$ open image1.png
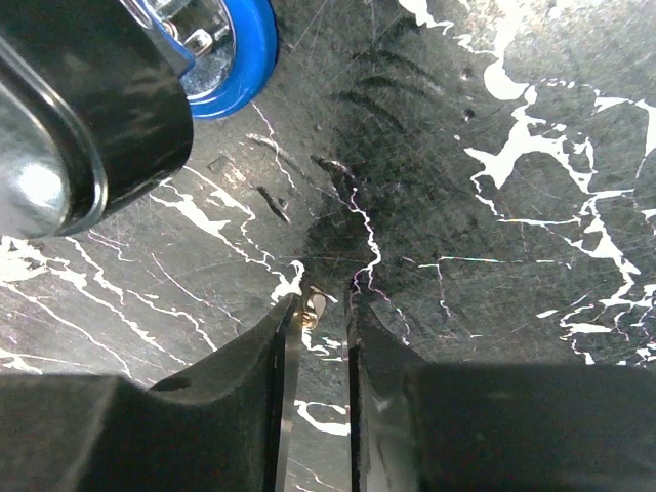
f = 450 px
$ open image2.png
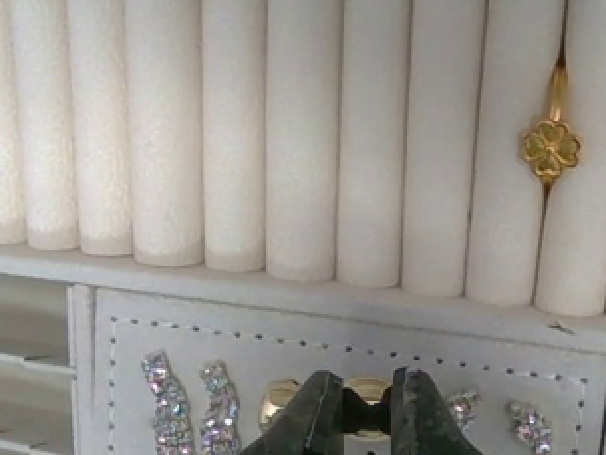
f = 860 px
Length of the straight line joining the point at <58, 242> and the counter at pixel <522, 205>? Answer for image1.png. 149 mm
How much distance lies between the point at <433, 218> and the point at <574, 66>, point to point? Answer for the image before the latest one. 50 mm
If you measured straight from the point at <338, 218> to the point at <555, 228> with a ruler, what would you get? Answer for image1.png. 61 mm
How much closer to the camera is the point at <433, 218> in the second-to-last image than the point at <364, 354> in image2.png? 36 mm
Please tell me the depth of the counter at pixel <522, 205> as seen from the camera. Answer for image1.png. 117 mm
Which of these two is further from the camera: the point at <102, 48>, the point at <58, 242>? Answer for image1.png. the point at <58, 242>
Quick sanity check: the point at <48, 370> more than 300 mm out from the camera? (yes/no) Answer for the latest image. no
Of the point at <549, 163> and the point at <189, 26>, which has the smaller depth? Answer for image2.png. the point at <549, 163>
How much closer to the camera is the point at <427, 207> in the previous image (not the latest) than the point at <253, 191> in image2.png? 49 mm
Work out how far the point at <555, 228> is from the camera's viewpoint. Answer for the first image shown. 120 mm
